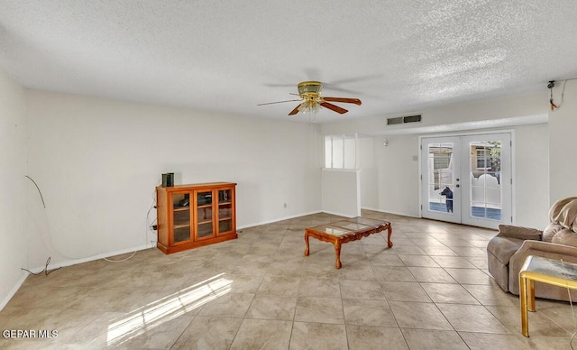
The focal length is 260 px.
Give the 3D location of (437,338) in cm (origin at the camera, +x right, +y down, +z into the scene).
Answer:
(117, 128, 201)

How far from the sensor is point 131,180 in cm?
410

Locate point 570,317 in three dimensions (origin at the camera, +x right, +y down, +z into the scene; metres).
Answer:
(2.44, 1.24, 2.22)

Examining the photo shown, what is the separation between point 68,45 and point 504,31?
139 inches

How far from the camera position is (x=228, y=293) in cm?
275

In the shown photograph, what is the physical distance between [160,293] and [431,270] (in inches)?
127

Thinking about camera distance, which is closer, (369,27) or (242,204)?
(369,27)

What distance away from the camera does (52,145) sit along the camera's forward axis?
3.47 m

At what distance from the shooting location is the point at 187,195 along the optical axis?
4.13 meters

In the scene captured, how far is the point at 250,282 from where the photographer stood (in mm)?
2988

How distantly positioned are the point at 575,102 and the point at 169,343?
5.14m

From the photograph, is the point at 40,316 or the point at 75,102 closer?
the point at 40,316

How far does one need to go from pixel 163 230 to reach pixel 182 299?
176 centimetres

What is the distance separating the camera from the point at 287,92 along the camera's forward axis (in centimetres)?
366

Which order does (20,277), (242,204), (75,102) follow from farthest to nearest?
1. (242,204)
2. (75,102)
3. (20,277)

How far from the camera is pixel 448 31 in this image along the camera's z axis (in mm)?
2004

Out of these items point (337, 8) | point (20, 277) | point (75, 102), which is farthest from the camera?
point (75, 102)

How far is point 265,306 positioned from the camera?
2494 millimetres

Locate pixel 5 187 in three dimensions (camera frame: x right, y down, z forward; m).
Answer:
(-2.94, 0.13, 2.67)

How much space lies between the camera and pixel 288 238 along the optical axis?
4691 millimetres

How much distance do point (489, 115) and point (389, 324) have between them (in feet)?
12.6

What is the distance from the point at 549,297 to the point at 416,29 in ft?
9.18

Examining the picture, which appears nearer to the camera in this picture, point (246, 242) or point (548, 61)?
point (548, 61)
